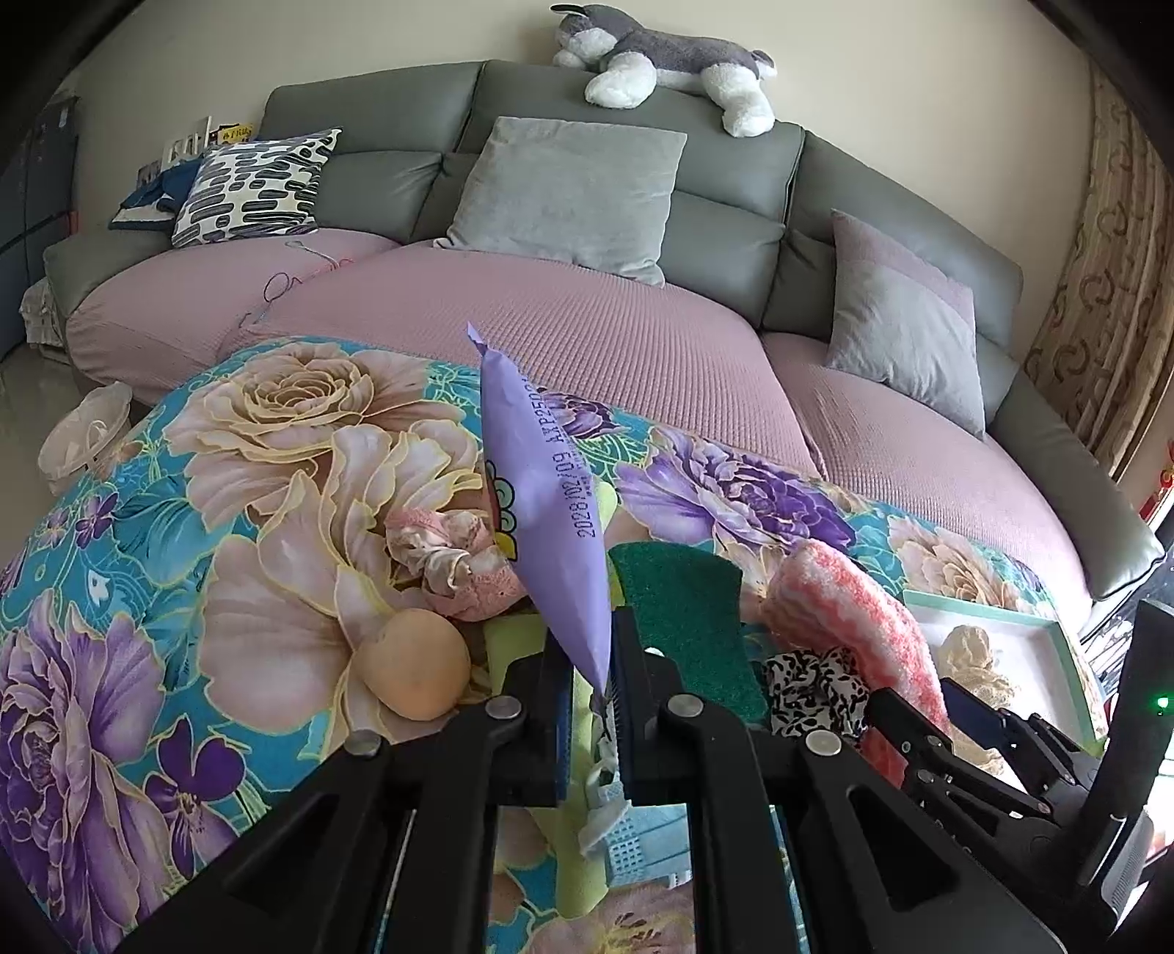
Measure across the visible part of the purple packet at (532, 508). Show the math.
Real size ≈ 2.0 cm
Endpoints: (495, 515), (594, 499)
Apparent size = sqrt((594 - 495)^2 + (515 - 499)^2) = 100 px
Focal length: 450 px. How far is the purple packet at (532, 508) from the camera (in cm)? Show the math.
Distance = focal length * real size / apparent size = 450 * 2.0 / 100 = 9.0 cm
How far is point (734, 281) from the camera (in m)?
0.80
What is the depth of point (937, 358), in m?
0.62
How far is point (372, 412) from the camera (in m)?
0.30
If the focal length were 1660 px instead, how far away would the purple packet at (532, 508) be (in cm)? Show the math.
Distance = focal length * real size / apparent size = 1660 * 2.0 / 100 = 33.2 cm
